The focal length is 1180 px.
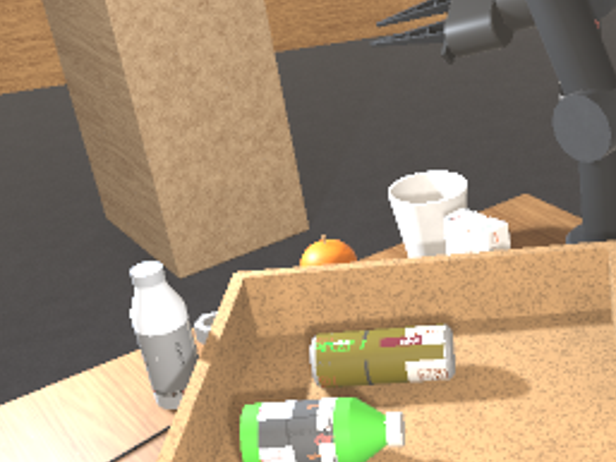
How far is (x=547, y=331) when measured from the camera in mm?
1177

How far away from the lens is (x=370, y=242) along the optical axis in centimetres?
297.1

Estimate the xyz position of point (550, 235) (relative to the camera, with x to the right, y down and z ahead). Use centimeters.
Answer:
(28.3, 0.4, 137.4)

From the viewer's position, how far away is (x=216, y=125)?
2889 mm

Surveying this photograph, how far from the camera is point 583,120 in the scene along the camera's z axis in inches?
46.86

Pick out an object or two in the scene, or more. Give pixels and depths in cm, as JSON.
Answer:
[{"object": "bottle", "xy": [315, 434], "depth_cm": 99.9}, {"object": "cup", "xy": [427, 219], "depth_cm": 131.3}, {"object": "can", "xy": [384, 357], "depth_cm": 111.1}]

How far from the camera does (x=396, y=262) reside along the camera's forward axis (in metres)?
1.21

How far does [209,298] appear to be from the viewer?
2.85 metres

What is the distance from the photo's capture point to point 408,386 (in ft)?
3.71

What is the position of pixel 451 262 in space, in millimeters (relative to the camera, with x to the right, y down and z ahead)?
(145, 31, 1198)

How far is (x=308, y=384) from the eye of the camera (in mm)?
1167
